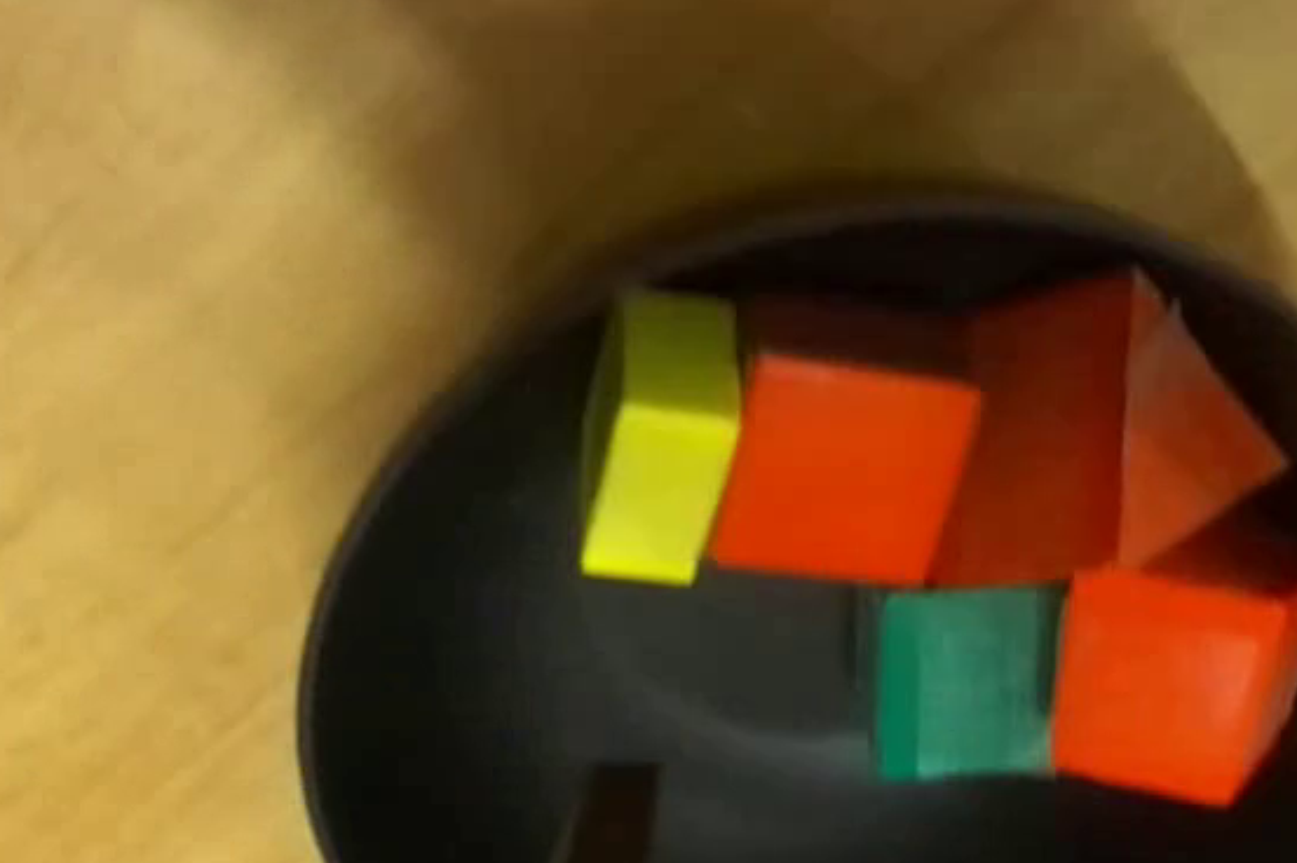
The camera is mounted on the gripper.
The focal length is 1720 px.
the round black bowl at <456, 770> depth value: 29.4cm
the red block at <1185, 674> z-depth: 27.1cm
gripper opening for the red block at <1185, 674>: 3.8cm
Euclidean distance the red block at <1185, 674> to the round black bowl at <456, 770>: 12.3cm
